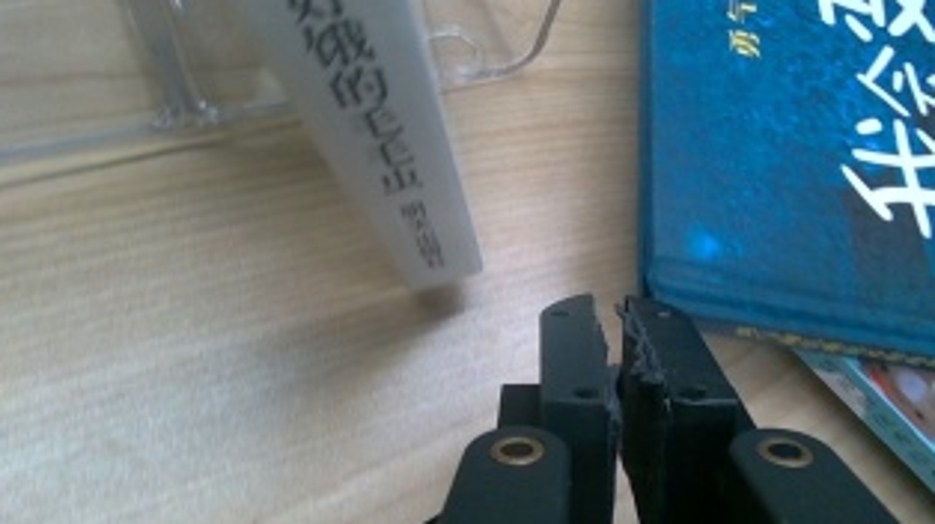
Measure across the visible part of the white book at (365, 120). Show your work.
Real span ≈ 1.6 cm
Edge pixels: (319, 147), (436, 81)
Span in the image = √((436 - 319)² + (147 - 81)²) = 134 px
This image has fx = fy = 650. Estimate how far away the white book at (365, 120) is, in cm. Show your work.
Depth = focal length · real span / span in the image = 650 · 1.6 / 134 = 7.8 cm
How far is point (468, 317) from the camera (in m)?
0.136
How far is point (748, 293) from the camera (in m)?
0.121
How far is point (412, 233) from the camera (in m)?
0.104
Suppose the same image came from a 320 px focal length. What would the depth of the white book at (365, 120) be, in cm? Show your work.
Depth = focal length · real span / span in the image = 320 · 1.6 / 134 = 3.8 cm
